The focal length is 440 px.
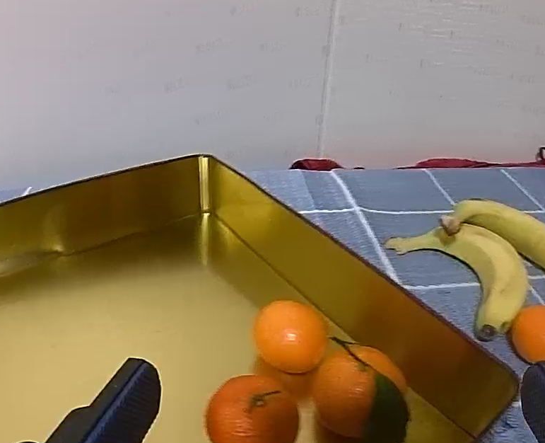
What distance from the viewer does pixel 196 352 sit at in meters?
0.23

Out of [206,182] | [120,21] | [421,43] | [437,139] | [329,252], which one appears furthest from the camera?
[437,139]

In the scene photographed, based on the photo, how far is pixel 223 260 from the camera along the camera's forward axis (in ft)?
0.98

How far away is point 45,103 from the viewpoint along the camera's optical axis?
0.40 m

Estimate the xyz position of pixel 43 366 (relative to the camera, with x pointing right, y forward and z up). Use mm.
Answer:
(-129, 206, -77)

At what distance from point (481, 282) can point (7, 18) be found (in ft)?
1.63

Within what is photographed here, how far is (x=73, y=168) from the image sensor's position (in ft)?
1.44

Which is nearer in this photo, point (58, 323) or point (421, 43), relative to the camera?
point (58, 323)

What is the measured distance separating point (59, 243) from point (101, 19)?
0.22 m

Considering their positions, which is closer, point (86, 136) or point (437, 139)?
point (86, 136)

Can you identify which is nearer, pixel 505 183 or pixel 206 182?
pixel 206 182

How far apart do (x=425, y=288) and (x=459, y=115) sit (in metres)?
0.28

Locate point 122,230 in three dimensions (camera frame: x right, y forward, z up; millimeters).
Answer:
(-114, 315, -6)

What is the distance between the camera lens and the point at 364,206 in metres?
0.37

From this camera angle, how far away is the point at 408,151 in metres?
0.48

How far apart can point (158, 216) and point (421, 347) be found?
8.60 inches

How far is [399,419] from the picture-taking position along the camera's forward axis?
0.521 ft

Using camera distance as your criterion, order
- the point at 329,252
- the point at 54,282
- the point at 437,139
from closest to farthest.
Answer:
1. the point at 329,252
2. the point at 54,282
3. the point at 437,139

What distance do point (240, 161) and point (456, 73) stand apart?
26.1 cm

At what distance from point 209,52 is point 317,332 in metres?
0.30

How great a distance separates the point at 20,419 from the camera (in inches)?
6.90

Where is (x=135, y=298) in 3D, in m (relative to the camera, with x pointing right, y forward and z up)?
(-0.087, 0.260, -0.047)

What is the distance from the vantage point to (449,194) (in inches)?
15.67
